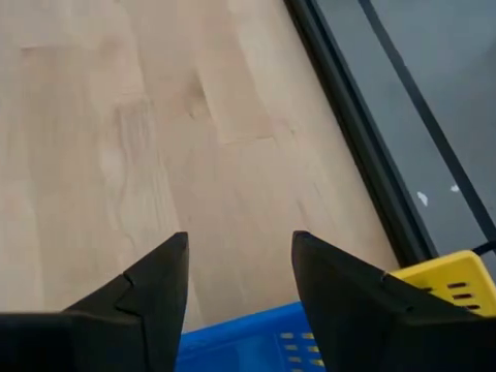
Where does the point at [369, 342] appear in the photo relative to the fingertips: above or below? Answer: below
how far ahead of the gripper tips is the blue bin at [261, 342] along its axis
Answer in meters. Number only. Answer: 0.070
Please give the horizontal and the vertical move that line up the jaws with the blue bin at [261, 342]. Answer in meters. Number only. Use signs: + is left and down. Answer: (-0.024, 0.113)
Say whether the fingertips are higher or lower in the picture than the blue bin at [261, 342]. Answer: higher
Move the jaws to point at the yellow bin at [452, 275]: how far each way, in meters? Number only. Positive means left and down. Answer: (-0.147, 0.072)
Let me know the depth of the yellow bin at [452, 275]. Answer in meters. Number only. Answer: 0.213
